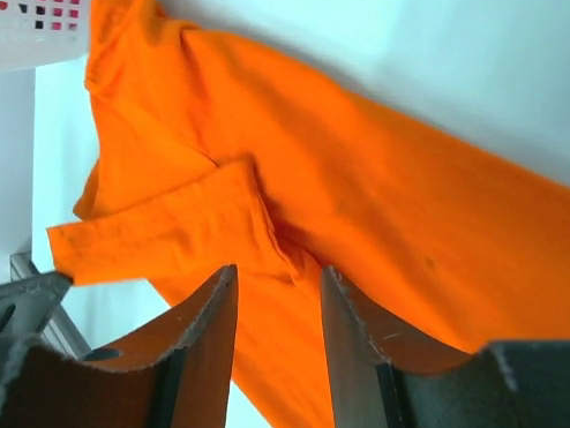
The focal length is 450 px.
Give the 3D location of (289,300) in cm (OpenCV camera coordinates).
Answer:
(0.3, 5.1, 26.3)

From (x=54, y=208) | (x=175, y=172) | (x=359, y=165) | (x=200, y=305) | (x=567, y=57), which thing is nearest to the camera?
(x=200, y=305)

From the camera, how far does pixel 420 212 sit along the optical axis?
205 millimetres

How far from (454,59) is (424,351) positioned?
153 millimetres

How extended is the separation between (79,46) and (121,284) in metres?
0.21

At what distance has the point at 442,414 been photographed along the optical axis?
0.160 ft

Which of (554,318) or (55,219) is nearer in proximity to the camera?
(554,318)

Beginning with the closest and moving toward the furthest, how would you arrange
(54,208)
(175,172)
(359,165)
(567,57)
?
1. (567,57)
2. (359,165)
3. (175,172)
4. (54,208)

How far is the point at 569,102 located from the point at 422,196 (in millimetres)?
67

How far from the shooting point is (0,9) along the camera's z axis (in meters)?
0.31

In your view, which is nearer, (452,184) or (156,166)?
(452,184)

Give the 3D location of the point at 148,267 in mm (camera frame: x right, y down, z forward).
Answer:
(-100, 39, 326)

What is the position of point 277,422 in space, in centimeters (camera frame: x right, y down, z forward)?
(-0.5, 13.5, 28.5)

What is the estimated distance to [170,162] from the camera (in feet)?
1.02

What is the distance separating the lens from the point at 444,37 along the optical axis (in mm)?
193

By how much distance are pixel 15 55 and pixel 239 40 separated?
0.669 feet

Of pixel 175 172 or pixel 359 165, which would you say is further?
pixel 175 172

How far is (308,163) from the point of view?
0.776 ft

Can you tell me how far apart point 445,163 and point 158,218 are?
8.10 inches

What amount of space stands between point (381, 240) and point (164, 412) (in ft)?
0.53

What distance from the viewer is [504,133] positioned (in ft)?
0.59

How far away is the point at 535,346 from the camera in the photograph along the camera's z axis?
0.04 metres

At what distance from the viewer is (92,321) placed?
1.561 ft
